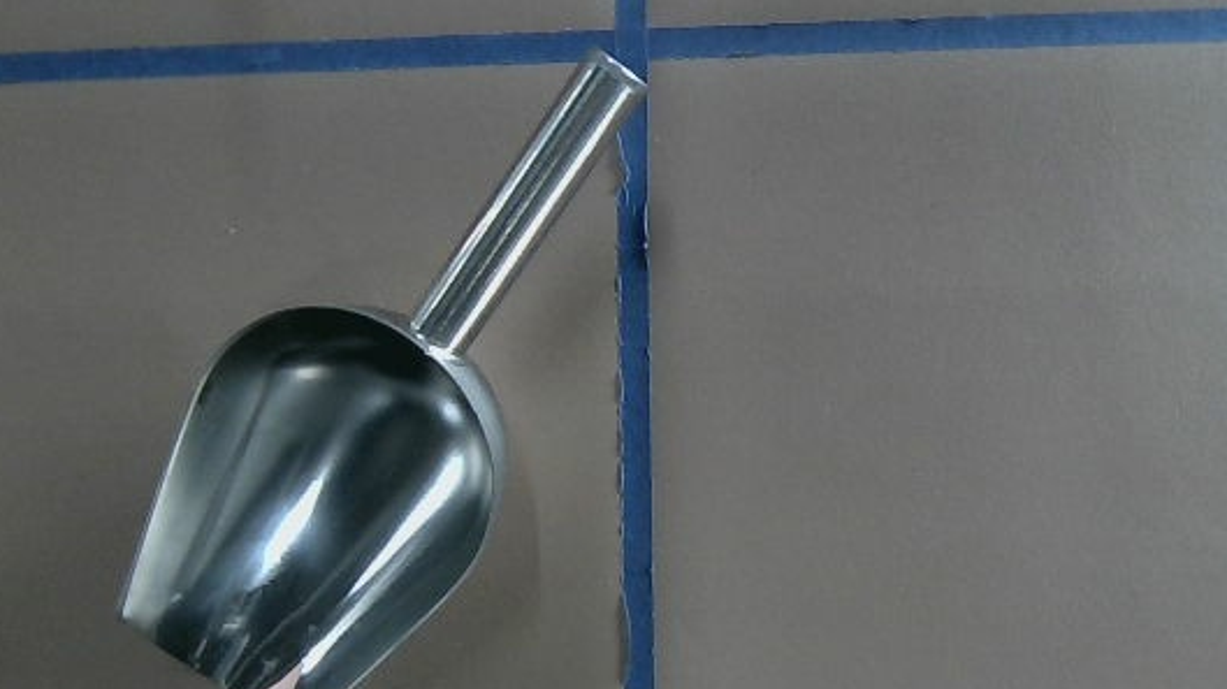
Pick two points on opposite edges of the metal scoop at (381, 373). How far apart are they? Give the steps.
Physical span ≈ 7.6 cm
Opposite edges: (253, 325), (496, 416)
Apparent span = sqrt((496 - 253)^2 + (416 - 325)^2) = 259 px
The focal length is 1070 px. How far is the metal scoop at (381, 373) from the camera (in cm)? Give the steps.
Distance = focal length * physical span / apparent span = 1070 * 7.6 / 259 = 31.4 cm
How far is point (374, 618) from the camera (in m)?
0.327
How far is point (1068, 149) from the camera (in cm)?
33.7
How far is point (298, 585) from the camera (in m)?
0.328
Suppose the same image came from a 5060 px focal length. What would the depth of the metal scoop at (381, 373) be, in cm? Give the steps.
Distance = focal length * physical span / apparent span = 5060 * 7.6 / 259 = 148.5 cm
